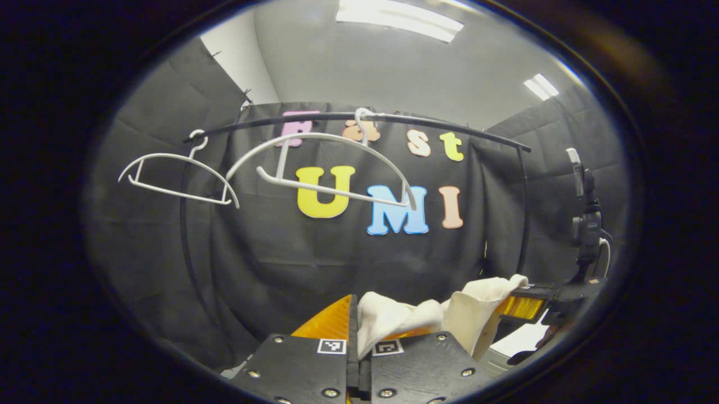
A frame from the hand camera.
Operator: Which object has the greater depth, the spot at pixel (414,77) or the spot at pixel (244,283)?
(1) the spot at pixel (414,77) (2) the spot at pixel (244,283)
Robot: (1) the spot at pixel (414,77)
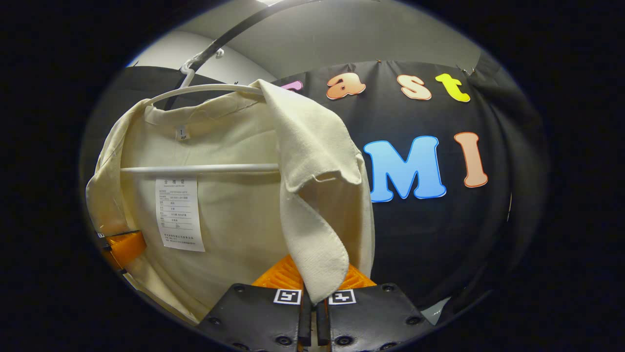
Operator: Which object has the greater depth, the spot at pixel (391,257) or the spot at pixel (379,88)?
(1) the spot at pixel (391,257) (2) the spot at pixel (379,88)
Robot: (2) the spot at pixel (379,88)
